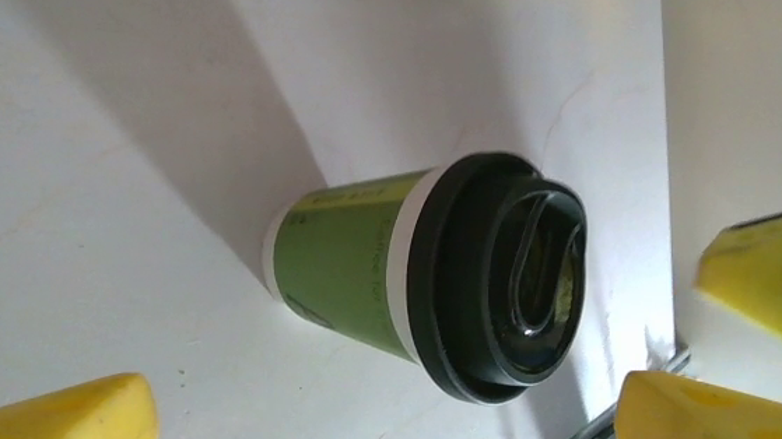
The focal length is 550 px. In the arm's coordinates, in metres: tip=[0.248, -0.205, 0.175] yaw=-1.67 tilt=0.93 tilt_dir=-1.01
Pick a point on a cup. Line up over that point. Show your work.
Cup: pixel (448, 267)
Going straight down, the gripper lands at: (77, 313)
Error right in the picture ≈ 0.072 m
Error up in the picture ≈ 0.017 m
Picture right, in the arm's axes = (cos(yaw), sin(yaw)) = (cos(-1.67), sin(-1.67)) = (-0.099, -0.995)
Picture up, in the arm's axes = (-sin(yaw), cos(yaw)) = (0.995, -0.099)
Move = error right × picture right + error up × picture up = 0.072 × (-0.099, -0.995) + 0.017 × (0.995, -0.099) = (0.010, -0.073) m
Goal = tip + move = (0.248, -0.205) + (0.010, -0.073) = (0.258, -0.278) m
Length of the move = √(0.010² + (-0.073)²) = 0.074 m
Lined up already (within 0.02 m)? 0.074 ≥ 0.02, so no
